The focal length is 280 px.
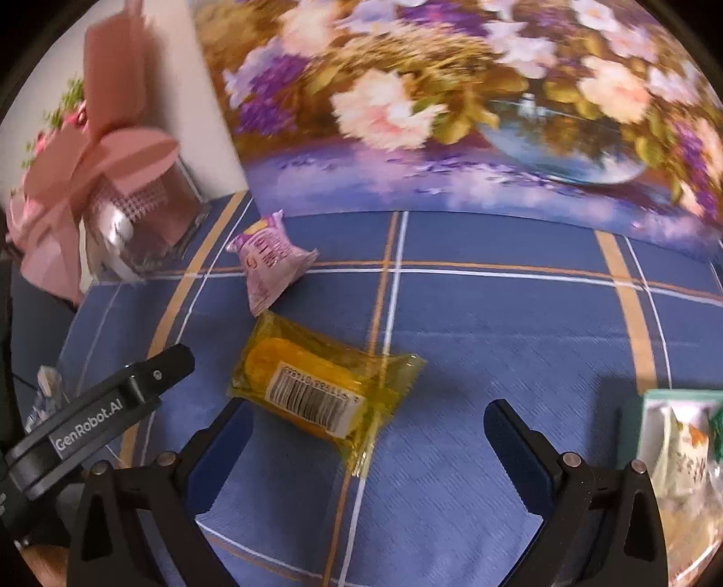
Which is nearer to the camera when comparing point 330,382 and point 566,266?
point 330,382

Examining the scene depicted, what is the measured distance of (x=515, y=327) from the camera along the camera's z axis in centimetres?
17.0

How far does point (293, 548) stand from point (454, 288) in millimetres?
211

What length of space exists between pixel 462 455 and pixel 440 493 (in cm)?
2.6

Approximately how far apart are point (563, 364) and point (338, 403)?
14.6 cm

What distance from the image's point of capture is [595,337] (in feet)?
0.493

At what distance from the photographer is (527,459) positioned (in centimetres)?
6.7

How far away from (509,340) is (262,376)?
0.156 metres

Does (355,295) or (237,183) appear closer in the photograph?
(355,295)

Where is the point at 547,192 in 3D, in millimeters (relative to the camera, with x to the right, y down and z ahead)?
(160, -110, 188)

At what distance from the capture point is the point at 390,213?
249mm

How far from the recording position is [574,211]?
190 millimetres

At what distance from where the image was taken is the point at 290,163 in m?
0.226

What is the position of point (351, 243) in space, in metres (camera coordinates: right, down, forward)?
(-0.013, -0.065, 0.238)

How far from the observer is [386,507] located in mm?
132

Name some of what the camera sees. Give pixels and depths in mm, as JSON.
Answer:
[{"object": "blue checked table", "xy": [497, 342], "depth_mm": 167}, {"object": "purple packet", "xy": [270, 267], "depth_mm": 197}, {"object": "yellow snack packet", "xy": [316, 388], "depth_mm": 136}]

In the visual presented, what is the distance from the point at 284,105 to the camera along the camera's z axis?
18.0 cm

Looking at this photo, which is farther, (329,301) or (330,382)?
(329,301)
